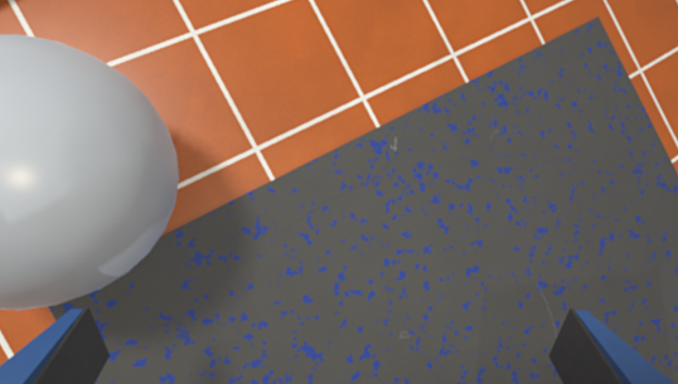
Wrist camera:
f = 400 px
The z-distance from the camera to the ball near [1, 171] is 7 cm.
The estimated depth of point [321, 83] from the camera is 16 cm.
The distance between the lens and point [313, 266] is 15 cm.
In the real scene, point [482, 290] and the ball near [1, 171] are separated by 16 cm, point to point.
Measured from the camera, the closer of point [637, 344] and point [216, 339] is point [216, 339].
